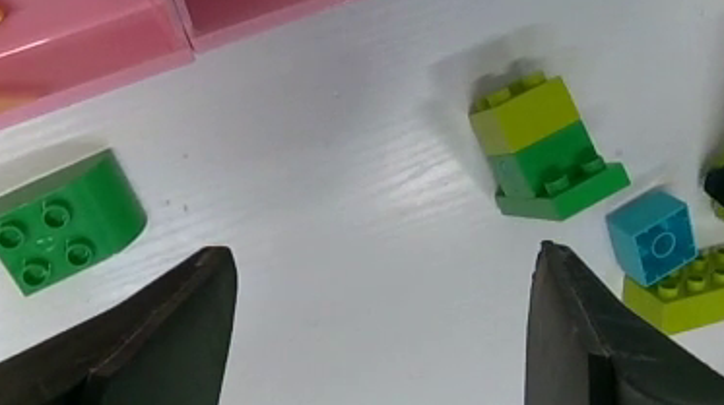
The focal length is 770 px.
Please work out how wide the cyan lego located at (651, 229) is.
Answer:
Roughly 38 mm.
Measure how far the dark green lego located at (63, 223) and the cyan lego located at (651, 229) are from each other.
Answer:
roughly 253 mm
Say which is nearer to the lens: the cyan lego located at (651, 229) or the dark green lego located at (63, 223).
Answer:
I'd say the dark green lego.
